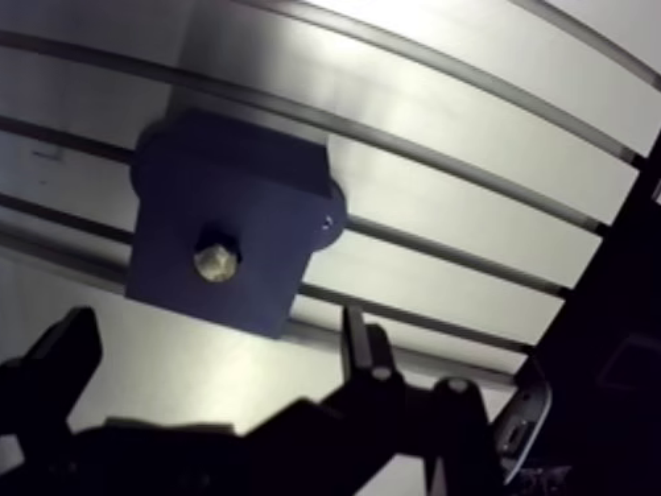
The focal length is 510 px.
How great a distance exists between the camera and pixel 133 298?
0.212 meters

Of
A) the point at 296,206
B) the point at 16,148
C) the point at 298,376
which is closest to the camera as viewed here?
the point at 296,206

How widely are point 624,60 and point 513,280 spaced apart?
0.504ft

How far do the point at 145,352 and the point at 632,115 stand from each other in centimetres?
33.6

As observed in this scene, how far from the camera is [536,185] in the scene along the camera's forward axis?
0.271 meters

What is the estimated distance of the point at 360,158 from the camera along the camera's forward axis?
0.262m

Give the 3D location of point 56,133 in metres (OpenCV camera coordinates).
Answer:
(-0.154, -0.066, 0.250)

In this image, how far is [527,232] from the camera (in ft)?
0.939

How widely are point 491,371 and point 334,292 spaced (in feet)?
0.428

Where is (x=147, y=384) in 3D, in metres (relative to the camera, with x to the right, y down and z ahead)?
(-0.126, 0.094, 0.323)

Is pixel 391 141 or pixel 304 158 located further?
pixel 391 141

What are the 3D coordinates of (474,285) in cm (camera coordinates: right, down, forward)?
(8.9, 2.3, 30.3)

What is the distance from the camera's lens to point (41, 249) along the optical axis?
280 mm

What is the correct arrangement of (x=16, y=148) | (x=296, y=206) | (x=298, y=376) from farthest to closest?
(x=298, y=376), (x=16, y=148), (x=296, y=206)

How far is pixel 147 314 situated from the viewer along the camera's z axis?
294mm

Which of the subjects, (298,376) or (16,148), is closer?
(16,148)

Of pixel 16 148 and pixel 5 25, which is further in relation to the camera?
pixel 16 148

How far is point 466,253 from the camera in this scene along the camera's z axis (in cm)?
30.1

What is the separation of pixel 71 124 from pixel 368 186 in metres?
0.166

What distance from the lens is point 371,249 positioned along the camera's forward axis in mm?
288

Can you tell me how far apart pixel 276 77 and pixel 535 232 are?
0.173 meters

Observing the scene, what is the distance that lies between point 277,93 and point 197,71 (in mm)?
42

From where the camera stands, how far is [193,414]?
13.33 inches
